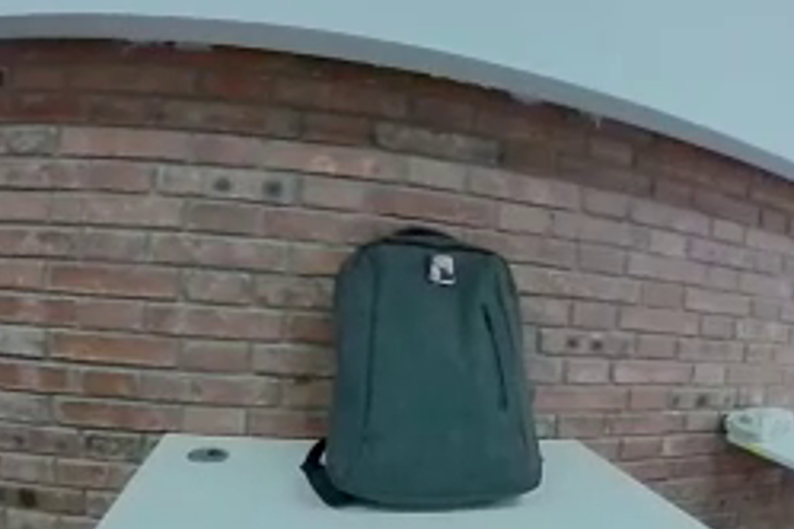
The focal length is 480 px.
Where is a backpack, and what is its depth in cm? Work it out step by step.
Pixel: (432, 374)
Edges: (336, 369), (524, 369)
Apparent size = 524 - 336 = 188 px
True size ≈ 26.3 cm
Depth = focal length × true size / apparent size = 480 × 26.3 / 188 = 67.1 cm
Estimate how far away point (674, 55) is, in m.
0.762
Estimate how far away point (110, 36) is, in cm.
62.3
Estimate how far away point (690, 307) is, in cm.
101.1
